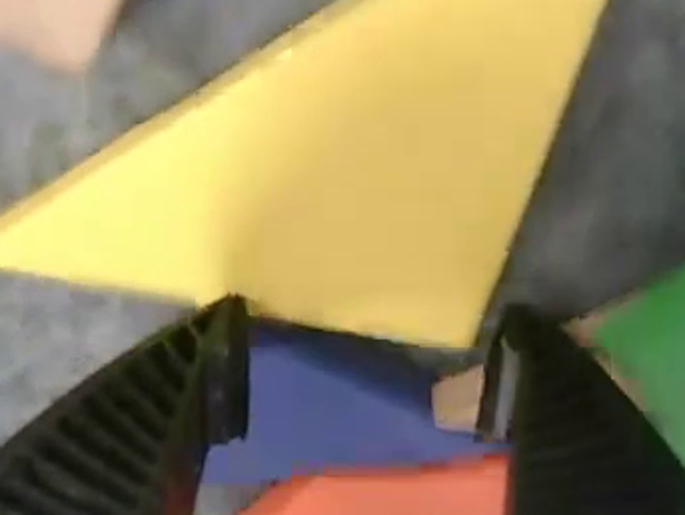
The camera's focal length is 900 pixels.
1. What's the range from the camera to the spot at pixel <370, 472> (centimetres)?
15.7 centimetres
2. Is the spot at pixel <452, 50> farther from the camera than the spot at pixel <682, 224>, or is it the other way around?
the spot at pixel <682, 224>
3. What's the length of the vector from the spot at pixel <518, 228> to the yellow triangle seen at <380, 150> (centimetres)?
2.4 centimetres
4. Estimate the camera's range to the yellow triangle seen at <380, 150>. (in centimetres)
11.6 centimetres
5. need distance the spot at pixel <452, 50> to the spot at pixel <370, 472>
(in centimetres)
7.9 centimetres
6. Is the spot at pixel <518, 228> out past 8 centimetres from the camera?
yep
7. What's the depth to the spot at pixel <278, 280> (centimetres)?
13.2 centimetres
